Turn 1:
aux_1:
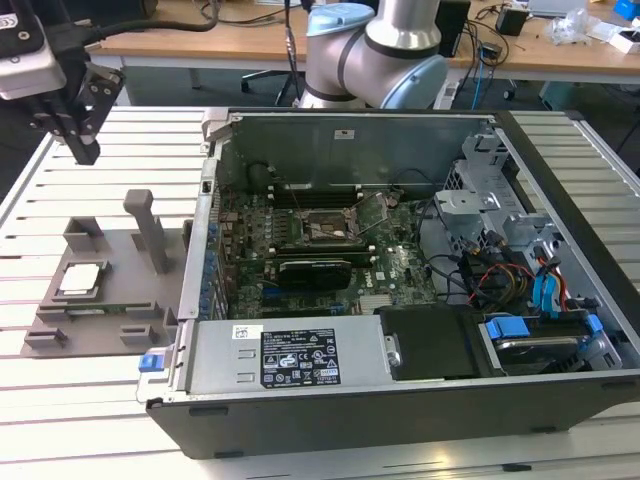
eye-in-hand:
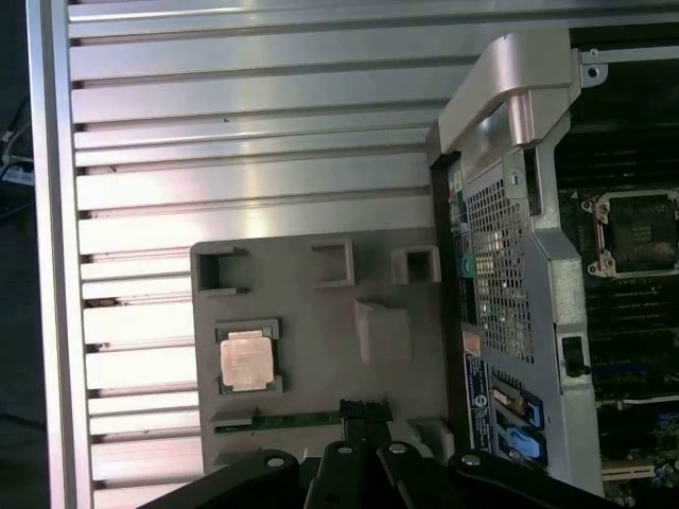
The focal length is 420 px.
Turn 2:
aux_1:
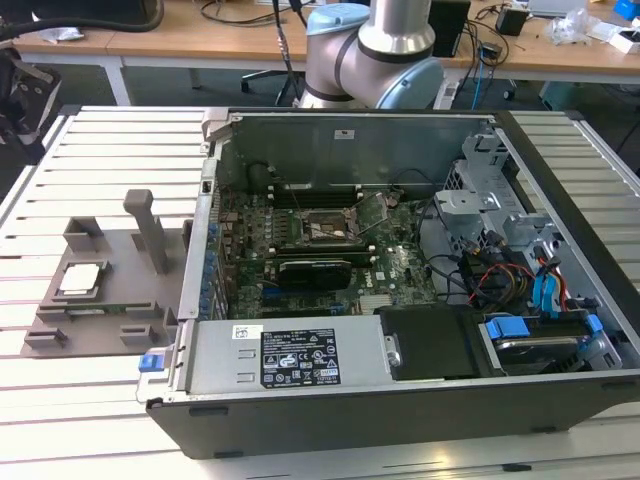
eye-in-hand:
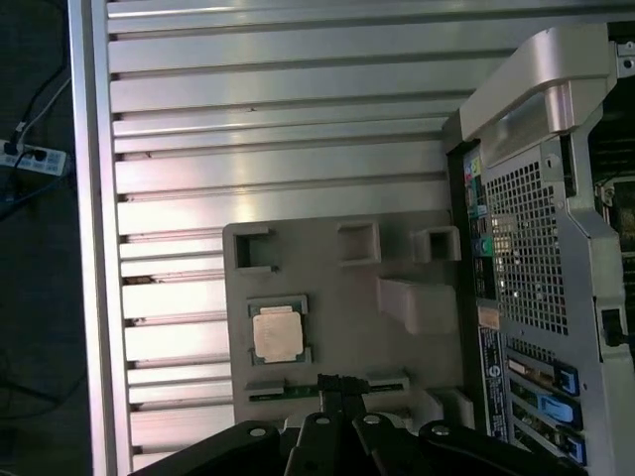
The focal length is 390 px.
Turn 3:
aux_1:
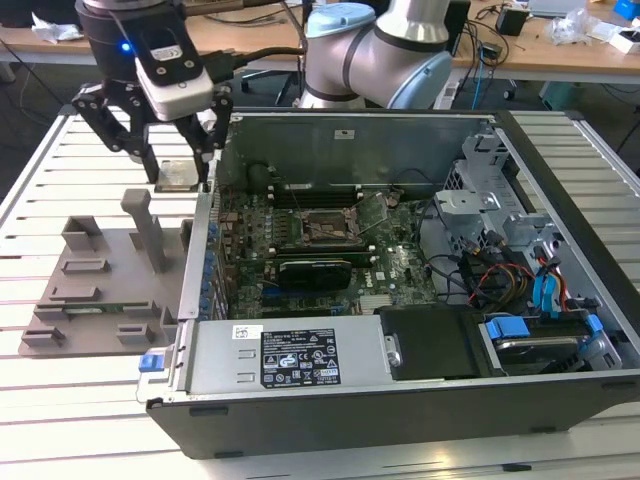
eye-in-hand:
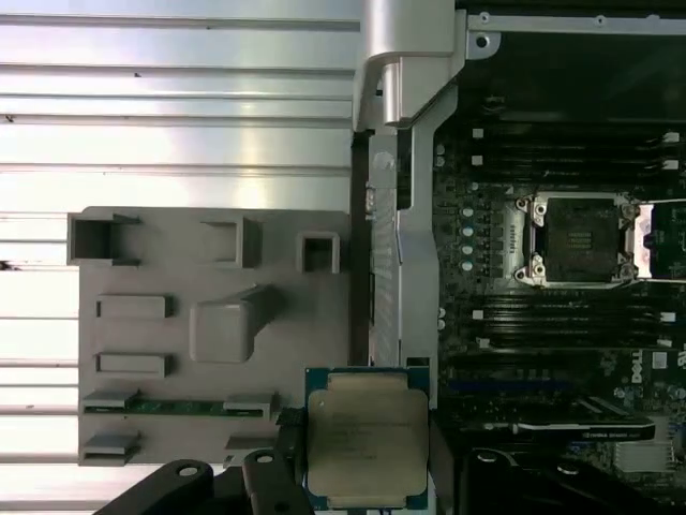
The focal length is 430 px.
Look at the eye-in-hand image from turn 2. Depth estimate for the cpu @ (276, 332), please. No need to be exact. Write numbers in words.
thirty-five centimetres

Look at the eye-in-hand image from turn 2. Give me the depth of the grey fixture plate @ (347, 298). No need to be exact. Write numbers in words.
thirty-seven centimetres

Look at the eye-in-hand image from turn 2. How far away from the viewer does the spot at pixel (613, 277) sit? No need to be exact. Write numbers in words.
twenty-one centimetres

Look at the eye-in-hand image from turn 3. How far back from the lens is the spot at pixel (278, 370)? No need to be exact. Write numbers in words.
thirty-four centimetres

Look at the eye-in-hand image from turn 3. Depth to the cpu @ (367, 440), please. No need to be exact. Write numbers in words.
fifteen centimetres

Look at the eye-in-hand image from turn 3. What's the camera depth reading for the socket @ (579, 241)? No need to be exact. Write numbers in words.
thirty-three centimetres

